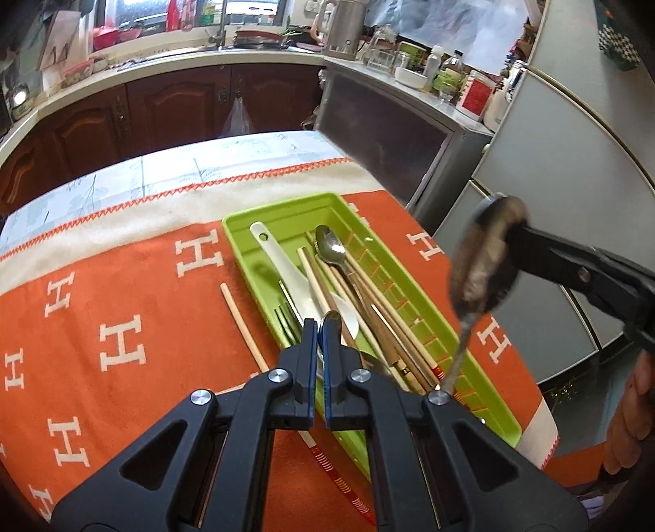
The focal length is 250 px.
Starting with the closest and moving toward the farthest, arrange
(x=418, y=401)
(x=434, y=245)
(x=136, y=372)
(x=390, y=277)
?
(x=418, y=401)
(x=136, y=372)
(x=390, y=277)
(x=434, y=245)

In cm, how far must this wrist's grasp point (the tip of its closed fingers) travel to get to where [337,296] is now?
7.4

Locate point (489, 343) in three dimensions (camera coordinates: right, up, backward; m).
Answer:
(0.188, -0.096, -0.224)

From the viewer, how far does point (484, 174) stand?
0.484 meters

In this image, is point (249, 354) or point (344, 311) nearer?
point (249, 354)

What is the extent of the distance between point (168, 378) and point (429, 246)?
0.313 metres

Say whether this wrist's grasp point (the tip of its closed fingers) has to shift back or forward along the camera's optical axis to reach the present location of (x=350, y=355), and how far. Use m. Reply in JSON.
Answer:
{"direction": "back", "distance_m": 0.038}

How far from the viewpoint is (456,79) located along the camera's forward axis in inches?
22.69

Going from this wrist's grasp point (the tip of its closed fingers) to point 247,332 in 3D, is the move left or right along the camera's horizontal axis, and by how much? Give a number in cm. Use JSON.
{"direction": "left", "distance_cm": 5.7}

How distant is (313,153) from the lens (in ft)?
1.298

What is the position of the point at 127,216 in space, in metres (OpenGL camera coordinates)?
(-0.227, 0.048, -0.228)

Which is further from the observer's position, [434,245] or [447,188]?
[447,188]

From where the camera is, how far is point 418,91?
622mm

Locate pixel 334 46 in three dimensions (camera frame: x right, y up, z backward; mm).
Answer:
(55, 868, -770)

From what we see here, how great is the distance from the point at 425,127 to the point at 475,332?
0.547m

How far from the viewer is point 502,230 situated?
9.0cm

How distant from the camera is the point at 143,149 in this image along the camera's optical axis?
0.659 metres

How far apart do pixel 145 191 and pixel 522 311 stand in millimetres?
778

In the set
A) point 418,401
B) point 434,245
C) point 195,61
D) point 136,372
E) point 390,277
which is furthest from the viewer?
point 195,61

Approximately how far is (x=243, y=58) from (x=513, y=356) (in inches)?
39.42

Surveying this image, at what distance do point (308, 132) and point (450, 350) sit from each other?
0.447 meters

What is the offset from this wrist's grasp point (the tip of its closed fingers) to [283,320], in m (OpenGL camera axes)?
(-0.030, -0.014, -0.060)

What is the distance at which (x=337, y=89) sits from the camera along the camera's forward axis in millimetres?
778

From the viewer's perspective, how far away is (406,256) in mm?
280

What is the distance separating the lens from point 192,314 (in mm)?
186

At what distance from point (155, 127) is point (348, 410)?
939mm

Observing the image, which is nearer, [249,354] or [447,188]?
[249,354]
